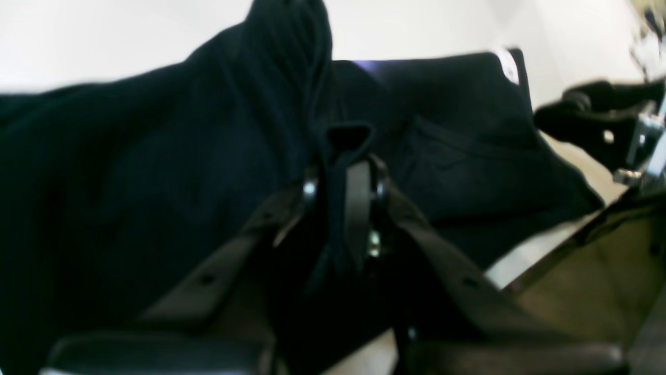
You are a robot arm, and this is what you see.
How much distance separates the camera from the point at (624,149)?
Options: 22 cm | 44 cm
22 cm
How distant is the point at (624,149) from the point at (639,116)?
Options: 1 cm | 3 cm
3 cm
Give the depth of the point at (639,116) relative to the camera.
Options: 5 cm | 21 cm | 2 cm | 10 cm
21 cm
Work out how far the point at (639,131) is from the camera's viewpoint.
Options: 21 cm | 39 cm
21 cm
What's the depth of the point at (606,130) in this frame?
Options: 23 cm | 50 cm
23 cm
